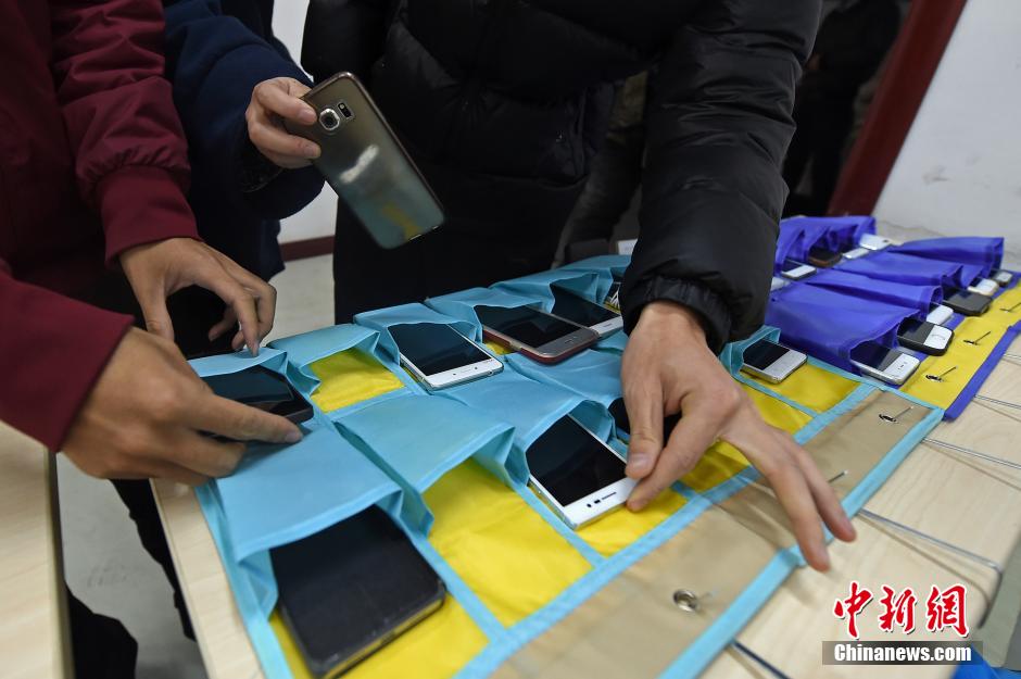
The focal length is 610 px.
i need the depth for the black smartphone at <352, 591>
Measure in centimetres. ~33.0 centimetres
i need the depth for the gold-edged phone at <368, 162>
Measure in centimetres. ~49.6 centimetres
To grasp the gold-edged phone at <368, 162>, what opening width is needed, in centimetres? ~6.6 centimetres
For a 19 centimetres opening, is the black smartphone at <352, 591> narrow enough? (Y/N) Y
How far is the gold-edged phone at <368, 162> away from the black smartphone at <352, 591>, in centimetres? ~32.7 centimetres
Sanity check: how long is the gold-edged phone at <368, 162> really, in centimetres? ~14.7 centimetres
